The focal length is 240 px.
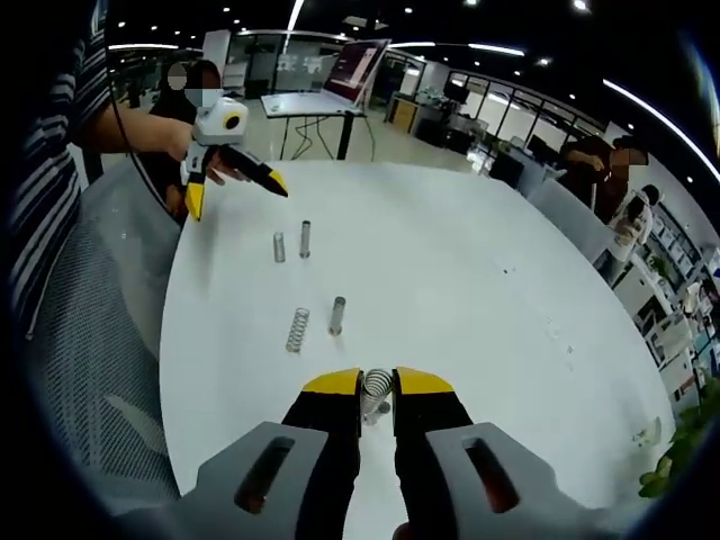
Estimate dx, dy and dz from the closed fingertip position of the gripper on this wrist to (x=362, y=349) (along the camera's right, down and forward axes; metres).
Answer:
(-0.012, 0.032, 0.135)

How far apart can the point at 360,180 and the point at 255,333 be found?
18.10 inches

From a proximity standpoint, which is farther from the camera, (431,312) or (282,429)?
(431,312)

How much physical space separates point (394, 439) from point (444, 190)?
65.2 centimetres

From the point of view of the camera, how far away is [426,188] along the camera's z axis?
64.0 cm

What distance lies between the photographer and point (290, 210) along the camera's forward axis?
0.42 meters

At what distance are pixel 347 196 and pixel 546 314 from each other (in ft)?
1.61

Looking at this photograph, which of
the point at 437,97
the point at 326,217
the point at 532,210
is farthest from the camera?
the point at 437,97

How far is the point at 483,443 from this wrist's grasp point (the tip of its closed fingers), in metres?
0.09

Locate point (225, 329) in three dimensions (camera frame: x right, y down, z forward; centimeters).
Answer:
(-16.7, 7.2, 23.4)

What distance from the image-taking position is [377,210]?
19.18 inches

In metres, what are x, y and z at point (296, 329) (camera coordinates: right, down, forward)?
(-0.084, 0.071, 0.257)

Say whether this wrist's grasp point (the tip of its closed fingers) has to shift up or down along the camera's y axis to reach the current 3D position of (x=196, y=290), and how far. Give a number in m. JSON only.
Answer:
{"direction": "up", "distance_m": 0.030}

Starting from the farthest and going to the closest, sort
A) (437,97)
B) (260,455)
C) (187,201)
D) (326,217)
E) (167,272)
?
(437,97), (326,217), (167,272), (187,201), (260,455)

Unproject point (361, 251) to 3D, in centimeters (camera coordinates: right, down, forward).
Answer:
(-1.3, -2.5, 38.3)

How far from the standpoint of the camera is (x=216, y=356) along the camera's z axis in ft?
0.68

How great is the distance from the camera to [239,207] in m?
0.40

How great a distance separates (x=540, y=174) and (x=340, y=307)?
4786 mm

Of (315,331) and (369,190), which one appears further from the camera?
(369,190)

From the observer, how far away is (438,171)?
2.591 ft

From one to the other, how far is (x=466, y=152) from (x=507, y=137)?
3.884ft

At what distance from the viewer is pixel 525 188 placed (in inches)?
143.14

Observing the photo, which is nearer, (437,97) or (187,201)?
(187,201)

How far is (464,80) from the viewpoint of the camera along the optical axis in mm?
4419

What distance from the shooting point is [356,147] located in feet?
10.51

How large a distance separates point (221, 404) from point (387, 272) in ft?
0.94

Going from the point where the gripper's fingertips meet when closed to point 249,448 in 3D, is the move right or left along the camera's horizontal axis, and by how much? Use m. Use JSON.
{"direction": "left", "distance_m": 0.037}
